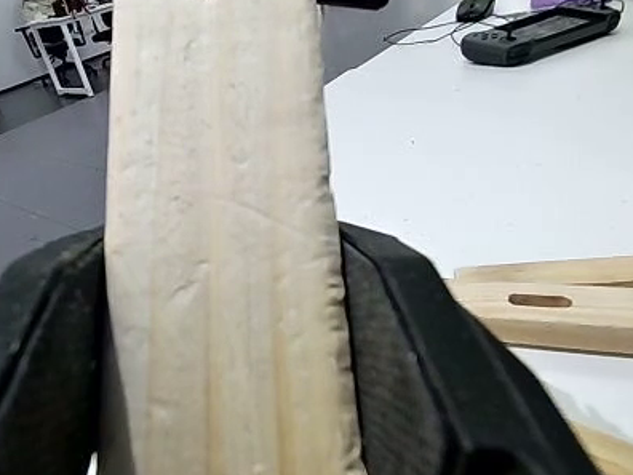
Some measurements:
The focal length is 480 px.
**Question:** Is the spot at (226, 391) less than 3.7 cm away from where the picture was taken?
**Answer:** nope

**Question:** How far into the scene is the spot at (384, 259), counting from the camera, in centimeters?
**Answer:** 7.2

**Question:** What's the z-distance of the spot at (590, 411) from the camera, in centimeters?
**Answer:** 25.8

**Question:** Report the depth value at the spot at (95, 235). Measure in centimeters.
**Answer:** 7.7

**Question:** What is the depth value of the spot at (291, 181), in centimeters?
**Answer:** 8.1

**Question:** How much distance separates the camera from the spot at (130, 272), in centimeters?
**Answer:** 7.5

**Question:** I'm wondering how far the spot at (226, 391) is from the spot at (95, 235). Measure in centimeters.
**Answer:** 3.4

